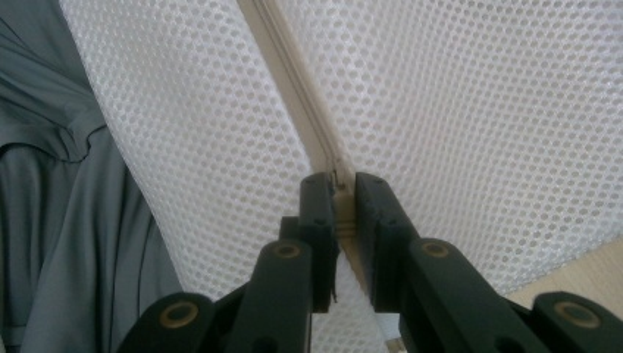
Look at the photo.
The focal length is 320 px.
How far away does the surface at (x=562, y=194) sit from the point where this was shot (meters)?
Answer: 0.14 meters
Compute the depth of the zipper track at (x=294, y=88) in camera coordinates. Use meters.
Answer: 0.10 meters
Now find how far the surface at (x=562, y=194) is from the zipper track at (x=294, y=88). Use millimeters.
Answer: 124 millimeters
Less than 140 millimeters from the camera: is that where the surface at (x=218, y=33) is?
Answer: Yes
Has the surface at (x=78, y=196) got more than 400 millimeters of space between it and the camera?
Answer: No
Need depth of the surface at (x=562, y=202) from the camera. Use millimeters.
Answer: 137 millimeters
